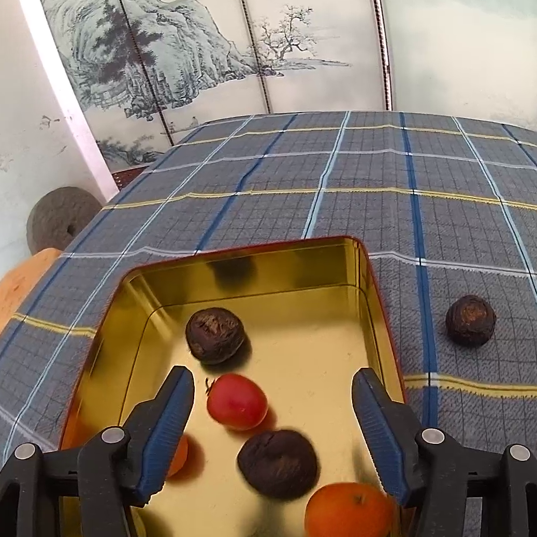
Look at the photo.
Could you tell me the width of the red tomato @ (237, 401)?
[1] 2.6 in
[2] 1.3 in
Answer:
2
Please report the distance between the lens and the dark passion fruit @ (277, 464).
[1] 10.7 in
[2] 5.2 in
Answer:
2
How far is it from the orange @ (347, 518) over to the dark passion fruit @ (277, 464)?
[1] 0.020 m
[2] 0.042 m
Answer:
2
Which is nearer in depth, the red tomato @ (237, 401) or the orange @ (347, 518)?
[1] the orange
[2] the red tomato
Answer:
1
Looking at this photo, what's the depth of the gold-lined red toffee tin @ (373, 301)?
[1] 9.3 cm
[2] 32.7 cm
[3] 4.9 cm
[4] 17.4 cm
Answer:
4
